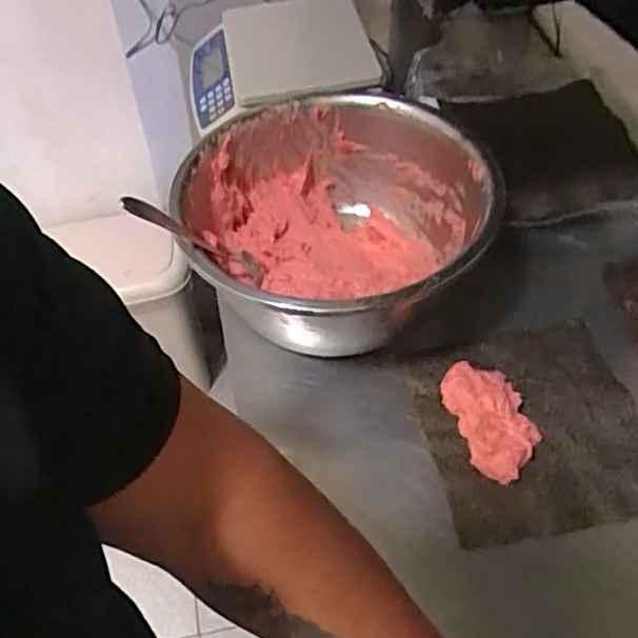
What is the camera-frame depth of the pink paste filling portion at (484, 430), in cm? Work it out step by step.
Edge pixels: (459, 360), (518, 479)
Actual size across the line of sight ≈ 11.5 cm
Size in the image = √((518 - 459)² + (479 - 360)²) = 133 px
Focal length ≈ 670 px
Distance = focal length × actual size / size in the image = 670 × 11.5 / 133 = 57.9 cm
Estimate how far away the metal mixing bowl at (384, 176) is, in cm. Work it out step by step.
Edge pixels: (167, 210), (505, 210)
Actual size across the line of sight ≈ 33.1 cm
Size in the image = 505 - 167 = 338 px
Distance = focal length × actual size / size in the image = 670 × 33.1 / 338 = 65.6 cm
